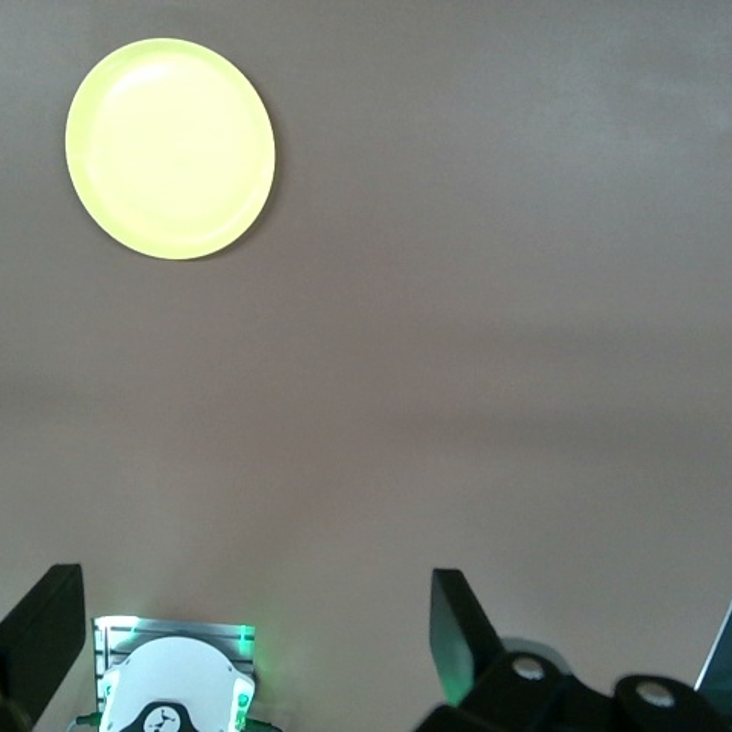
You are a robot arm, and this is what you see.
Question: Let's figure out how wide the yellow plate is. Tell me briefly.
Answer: The yellow plate: about 18.6 centimetres.

